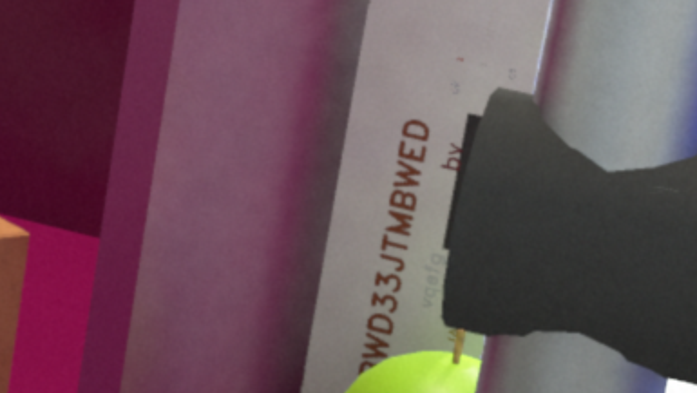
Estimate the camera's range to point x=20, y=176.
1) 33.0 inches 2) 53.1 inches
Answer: 1
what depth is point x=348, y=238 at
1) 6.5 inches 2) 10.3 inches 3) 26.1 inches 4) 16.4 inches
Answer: 3
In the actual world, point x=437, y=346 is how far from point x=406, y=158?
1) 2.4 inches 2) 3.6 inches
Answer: 1
